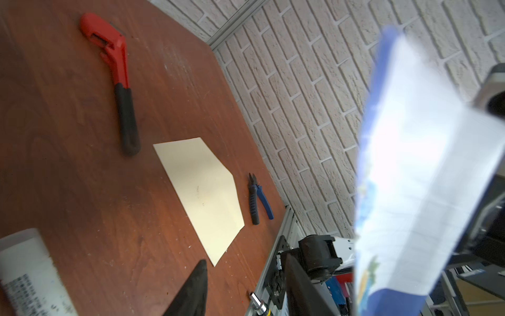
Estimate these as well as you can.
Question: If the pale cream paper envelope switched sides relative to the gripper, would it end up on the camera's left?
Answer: no

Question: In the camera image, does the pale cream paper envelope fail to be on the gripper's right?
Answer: yes

